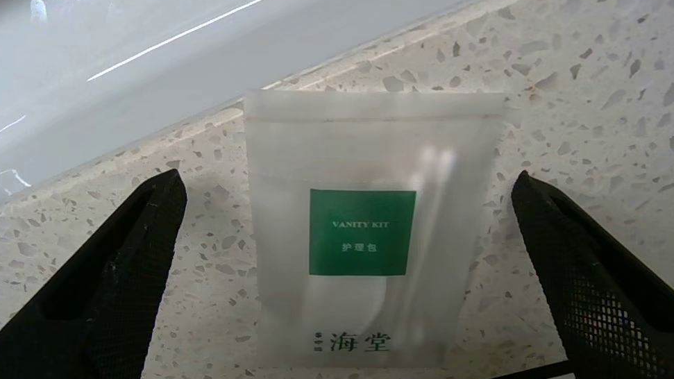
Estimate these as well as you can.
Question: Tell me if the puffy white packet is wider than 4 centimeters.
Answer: yes

